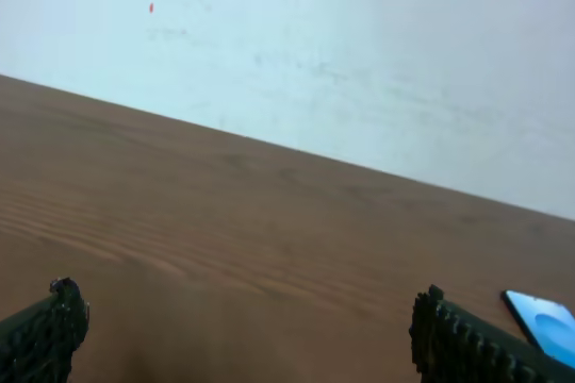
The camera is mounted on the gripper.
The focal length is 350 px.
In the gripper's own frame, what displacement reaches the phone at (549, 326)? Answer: 32.3 cm to the right, then 21.8 cm down, then 19.7 cm forward
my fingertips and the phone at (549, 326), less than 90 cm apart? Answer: yes
